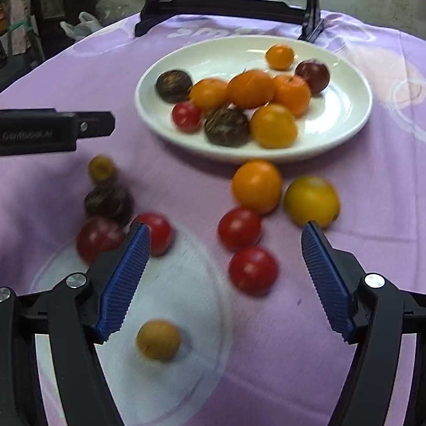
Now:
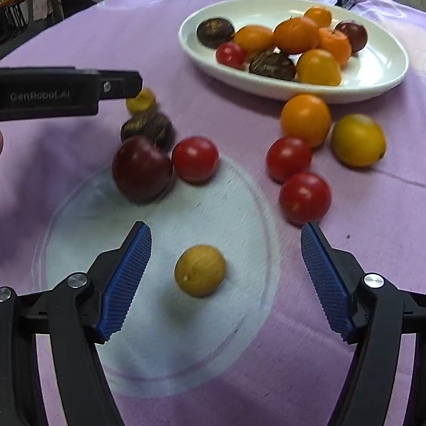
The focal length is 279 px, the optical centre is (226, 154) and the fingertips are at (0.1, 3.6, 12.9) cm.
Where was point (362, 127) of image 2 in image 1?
[314, 191]
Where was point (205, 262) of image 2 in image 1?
[161, 336]
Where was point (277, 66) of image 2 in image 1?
[230, 126]
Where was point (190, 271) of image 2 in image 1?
[148, 343]
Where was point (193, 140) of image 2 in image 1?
[148, 217]
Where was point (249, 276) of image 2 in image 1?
[204, 342]
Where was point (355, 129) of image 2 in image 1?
[307, 193]
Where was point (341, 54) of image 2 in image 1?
[299, 103]
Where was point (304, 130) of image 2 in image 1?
[254, 200]
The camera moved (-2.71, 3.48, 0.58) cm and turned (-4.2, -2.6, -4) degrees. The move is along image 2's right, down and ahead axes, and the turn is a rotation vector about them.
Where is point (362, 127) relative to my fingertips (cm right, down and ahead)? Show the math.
Same point in image 1: (314, 191)
Lens distortion: too large to triangulate
Estimated depth ≈ 17.3 cm
Right of the camera ≈ 9.2 cm
Down from the camera ≈ -1.8 cm
Offset = (right, down, depth) − fingertips = (9.2, -1.8, 17.3) − (0.1, 3.6, 12.9) = (9.1, -5.4, 4.4) cm
Would closing now pinch that exact spot? no
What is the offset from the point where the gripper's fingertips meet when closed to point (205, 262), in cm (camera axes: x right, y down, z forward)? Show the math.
Same point in image 1: (161, 336)
Lens distortion: too large to triangulate
Estimated depth ≈ 13.0 cm
Right of the camera ≈ -1.0 cm
Down from the camera ≈ 5.3 cm
Offset = (right, down, depth) − fingertips = (-1.0, 5.3, 13.0) − (0.1, 3.6, 12.9) = (-1.1, 1.7, 0.1) cm
Would closing now pinch that exact spot? maybe
